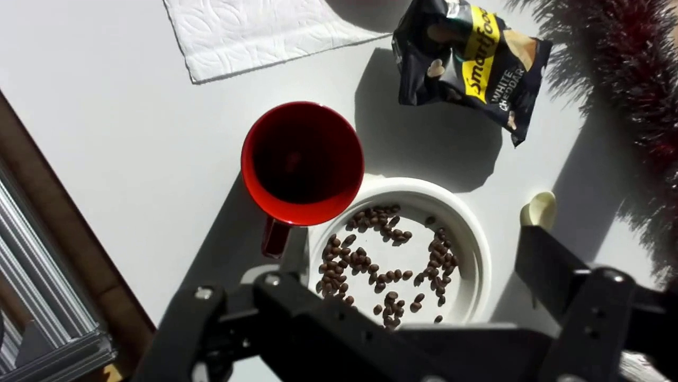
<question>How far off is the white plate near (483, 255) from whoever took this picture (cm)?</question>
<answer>The white plate near (483, 255) is at a depth of 43.9 centimeters.</answer>
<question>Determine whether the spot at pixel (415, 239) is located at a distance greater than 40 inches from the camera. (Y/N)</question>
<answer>N</answer>
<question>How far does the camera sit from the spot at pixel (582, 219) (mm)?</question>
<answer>The spot at pixel (582, 219) lies at roughly 487 millimeters from the camera.</answer>
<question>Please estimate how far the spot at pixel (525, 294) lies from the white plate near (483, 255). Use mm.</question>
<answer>The spot at pixel (525, 294) and the white plate near (483, 255) are 100 millimeters apart.</answer>
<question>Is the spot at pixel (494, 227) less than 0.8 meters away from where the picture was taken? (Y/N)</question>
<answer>Y</answer>
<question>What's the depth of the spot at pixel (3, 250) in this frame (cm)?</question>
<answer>The z-distance from the camera to the spot at pixel (3, 250) is 36.4 centimeters.</answer>
